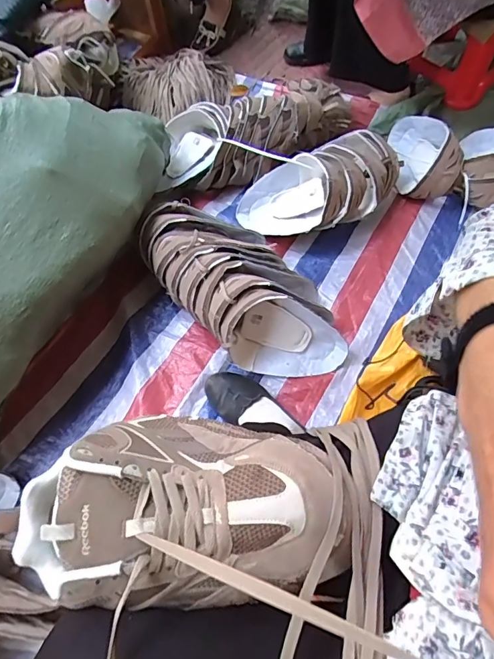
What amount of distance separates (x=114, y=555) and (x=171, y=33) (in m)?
1.464

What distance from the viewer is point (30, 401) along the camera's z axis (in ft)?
3.022

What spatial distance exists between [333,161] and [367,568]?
795mm

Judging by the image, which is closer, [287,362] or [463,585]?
[463,585]

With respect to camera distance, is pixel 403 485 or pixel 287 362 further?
pixel 287 362

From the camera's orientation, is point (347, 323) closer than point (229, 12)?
Yes

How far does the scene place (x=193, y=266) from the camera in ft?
2.649

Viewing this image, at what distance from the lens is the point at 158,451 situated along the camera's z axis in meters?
0.372

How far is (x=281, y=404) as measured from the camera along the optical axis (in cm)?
85.2

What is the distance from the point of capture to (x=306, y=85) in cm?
96.9

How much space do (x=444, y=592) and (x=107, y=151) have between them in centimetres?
77.8

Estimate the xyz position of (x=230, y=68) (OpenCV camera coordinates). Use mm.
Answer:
(-50, -789, 1195)

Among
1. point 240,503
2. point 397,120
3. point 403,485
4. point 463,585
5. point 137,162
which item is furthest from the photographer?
point 397,120

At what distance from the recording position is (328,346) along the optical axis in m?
0.881

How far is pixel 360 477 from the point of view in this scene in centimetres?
36.8

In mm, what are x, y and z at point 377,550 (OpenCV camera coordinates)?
(101, 170, 345)

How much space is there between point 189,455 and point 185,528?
0.059m

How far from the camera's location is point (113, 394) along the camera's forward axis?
2.847 feet

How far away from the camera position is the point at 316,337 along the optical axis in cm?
86.8

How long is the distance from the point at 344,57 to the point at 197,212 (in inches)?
28.70

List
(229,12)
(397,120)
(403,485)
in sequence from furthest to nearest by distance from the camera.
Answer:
(229,12)
(397,120)
(403,485)

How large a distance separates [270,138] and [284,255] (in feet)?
0.976

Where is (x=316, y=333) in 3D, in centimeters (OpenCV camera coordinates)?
(14.1, 0.4, 85.7)
